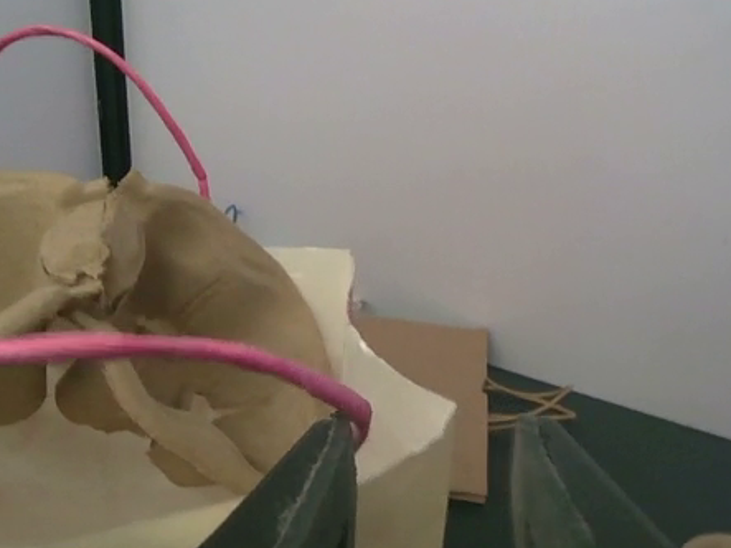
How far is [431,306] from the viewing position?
2.523 feet

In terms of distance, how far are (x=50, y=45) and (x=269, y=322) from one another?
0.77 m

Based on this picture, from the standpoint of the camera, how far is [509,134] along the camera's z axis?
65.4 centimetres

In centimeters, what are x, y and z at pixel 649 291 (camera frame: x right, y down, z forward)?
(28.4, 1.8, 62.9)

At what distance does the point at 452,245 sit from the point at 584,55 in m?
0.25

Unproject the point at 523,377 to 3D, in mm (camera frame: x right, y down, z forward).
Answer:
(177, 115, 718)

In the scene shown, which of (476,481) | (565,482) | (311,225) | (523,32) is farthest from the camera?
(311,225)

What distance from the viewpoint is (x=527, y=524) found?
62mm

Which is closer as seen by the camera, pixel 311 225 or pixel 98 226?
pixel 98 226

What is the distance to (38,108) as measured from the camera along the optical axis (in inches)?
33.48

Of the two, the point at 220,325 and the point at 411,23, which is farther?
the point at 411,23

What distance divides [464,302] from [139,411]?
59.1 centimetres

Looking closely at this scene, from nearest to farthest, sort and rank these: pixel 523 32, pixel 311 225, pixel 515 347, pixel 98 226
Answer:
pixel 98 226 < pixel 523 32 < pixel 515 347 < pixel 311 225

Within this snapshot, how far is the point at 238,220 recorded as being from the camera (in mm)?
886

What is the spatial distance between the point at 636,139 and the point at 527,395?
276 millimetres

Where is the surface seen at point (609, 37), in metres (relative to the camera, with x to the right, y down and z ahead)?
(0.228, -0.221, 0.575)

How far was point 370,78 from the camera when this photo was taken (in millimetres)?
717

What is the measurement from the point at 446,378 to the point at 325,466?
0.59 m

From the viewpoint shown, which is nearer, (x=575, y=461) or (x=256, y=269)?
(x=575, y=461)

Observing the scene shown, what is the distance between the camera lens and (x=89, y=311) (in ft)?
0.57

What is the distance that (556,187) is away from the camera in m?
0.65

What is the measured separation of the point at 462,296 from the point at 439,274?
0.04 meters

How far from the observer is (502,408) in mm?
642
